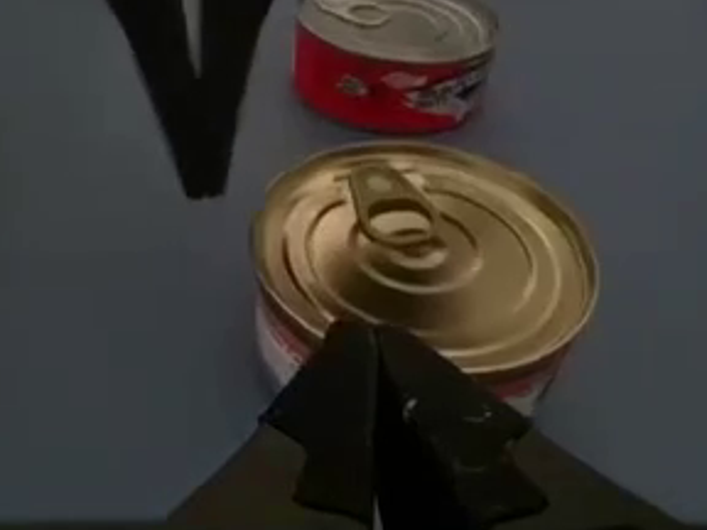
Please report the distance between the lens and the spot at pixel 367,160. 8.0 inches
Report the depth value at the spot at pixel 354,185. 7.7 inches
Give me the direct distance from the spot at pixel 654,55 to the spot at pixel 339,349. 13.6 inches
